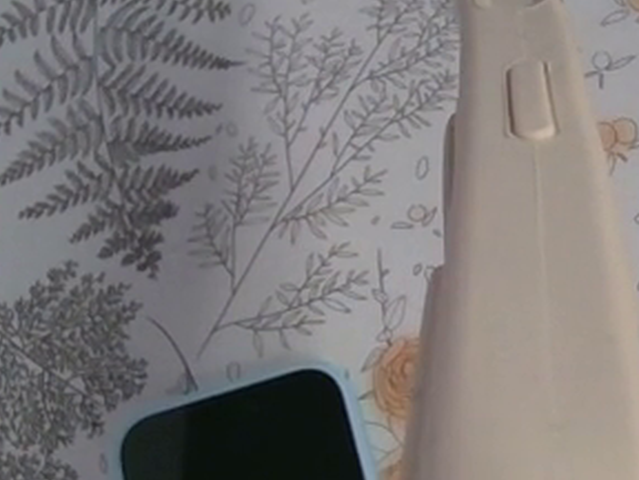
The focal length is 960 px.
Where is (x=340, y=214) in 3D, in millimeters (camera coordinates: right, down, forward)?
(8, -8, 328)

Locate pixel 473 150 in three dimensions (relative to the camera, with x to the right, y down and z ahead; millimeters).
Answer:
(14, -8, 83)

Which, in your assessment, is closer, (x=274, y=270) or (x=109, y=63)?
(x=274, y=270)

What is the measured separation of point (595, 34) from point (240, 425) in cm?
17.9

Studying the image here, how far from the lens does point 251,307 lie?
1.061 feet

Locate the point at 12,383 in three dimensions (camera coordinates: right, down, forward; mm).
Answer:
(-96, 47, 333)

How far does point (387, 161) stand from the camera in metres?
0.332

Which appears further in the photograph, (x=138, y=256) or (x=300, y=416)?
(x=138, y=256)

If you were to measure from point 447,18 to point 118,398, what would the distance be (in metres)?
0.170

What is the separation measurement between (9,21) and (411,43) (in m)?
0.148

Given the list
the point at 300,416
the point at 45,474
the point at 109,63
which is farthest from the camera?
the point at 109,63

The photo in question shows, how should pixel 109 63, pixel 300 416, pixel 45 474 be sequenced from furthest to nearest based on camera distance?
pixel 109 63, pixel 45 474, pixel 300 416

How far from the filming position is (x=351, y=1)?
35.7 centimetres

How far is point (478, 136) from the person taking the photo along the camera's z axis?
8.5 centimetres

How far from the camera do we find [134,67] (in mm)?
366

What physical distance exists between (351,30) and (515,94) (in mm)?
271

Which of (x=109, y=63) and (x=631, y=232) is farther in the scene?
(x=109, y=63)

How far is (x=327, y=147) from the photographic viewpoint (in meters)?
0.338

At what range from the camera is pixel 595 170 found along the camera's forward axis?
8.0 cm

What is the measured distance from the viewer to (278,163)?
34.0 centimetres

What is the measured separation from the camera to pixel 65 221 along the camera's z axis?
35.0 cm

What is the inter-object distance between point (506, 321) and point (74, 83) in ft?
1.052

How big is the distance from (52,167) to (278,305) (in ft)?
0.318
